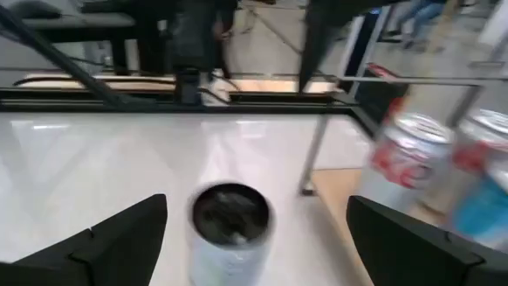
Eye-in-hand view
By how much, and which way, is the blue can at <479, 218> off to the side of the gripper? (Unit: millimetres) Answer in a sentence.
The left-right offset of the blue can at <479, 218> with respect to the end effector is 178mm to the right.

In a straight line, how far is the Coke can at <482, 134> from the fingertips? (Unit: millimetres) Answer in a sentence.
Distance from the claw tips to the Coke can at <482, 134> is estimated at 318mm.

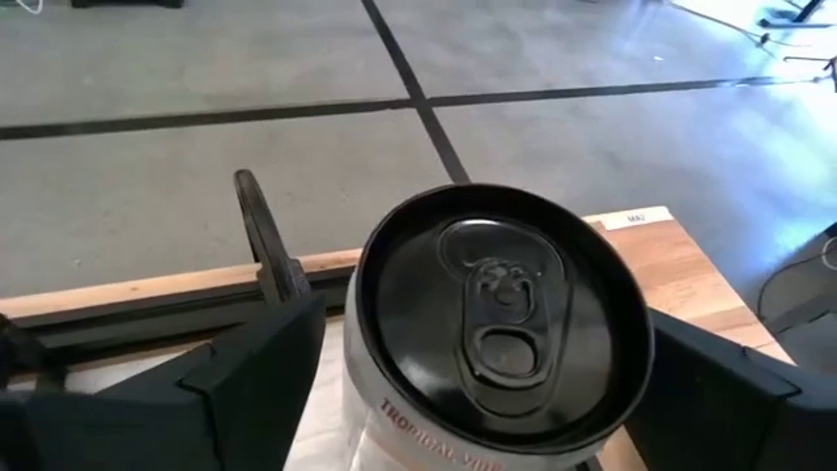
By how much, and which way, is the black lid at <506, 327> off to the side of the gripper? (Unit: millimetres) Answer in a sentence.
The left-right offset of the black lid at <506, 327> with respect to the end effector is 4mm to the right.

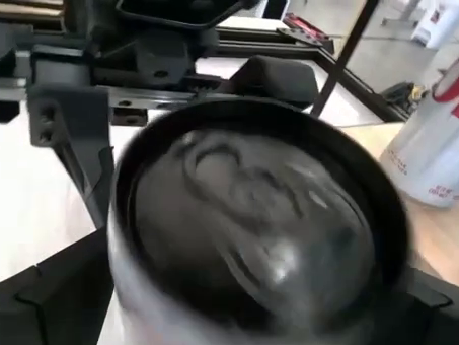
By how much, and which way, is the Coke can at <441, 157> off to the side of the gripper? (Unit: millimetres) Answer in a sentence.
The left-right offset of the Coke can at <441, 157> with respect to the end effector is 167mm to the right.

